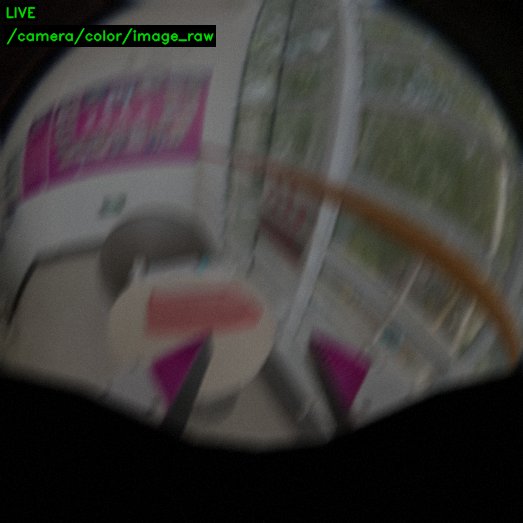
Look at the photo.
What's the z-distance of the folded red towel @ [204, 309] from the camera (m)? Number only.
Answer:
0.7
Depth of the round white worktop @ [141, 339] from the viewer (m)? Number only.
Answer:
0.5
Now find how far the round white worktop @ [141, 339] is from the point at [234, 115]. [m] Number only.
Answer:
2.7
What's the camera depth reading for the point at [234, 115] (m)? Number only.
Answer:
2.1
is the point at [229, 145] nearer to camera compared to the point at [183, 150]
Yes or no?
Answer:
No
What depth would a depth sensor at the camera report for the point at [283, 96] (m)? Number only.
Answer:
2.1
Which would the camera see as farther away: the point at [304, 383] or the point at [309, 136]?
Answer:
point at [309, 136]
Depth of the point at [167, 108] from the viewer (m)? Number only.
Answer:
1.6
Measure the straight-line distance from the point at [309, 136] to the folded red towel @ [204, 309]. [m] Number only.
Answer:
2.1
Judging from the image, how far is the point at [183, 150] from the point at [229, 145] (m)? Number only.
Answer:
0.7
